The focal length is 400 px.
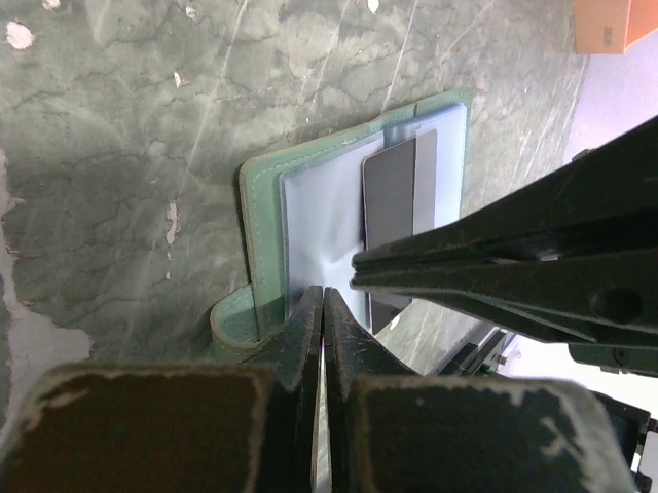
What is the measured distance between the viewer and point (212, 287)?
0.120 meters

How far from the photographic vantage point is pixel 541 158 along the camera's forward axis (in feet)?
1.378

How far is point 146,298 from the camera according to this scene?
104mm

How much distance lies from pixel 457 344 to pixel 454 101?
229mm

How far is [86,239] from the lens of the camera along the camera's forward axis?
0.290 feet

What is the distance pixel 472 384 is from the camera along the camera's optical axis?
3.3cm

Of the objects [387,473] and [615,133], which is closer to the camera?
[387,473]

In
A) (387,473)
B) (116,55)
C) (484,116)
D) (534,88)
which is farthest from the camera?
(534,88)

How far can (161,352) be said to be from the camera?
112 millimetres

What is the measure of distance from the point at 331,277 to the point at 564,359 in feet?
2.051

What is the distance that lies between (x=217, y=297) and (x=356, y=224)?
0.065 m

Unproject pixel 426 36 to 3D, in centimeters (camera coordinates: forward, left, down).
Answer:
(17.5, -4.3, -9.3)

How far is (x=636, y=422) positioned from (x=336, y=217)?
1.113 ft

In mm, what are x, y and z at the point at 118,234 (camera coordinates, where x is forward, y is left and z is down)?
(94, 49, -3)

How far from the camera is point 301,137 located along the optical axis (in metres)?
0.132

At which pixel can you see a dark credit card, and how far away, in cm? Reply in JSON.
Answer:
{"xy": [396, 199], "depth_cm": 18.1}

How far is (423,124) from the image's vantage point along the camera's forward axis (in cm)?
18.2

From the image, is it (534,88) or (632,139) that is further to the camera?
(534,88)
